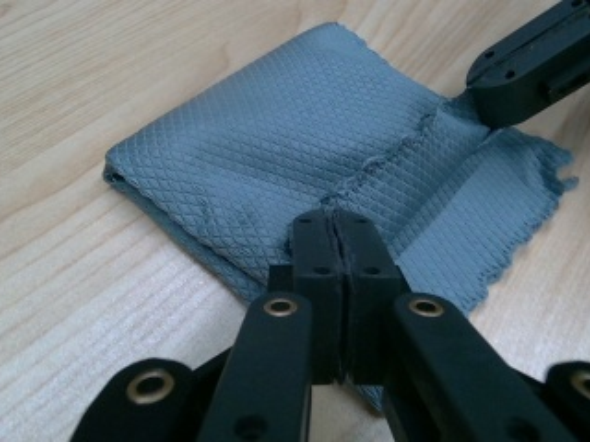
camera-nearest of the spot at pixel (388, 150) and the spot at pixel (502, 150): the spot at pixel (388, 150)
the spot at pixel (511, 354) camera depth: 11.5 cm
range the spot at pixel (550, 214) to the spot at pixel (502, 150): 3.0 cm
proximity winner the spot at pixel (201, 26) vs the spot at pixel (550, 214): the spot at pixel (550, 214)
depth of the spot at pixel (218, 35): 18.7 cm
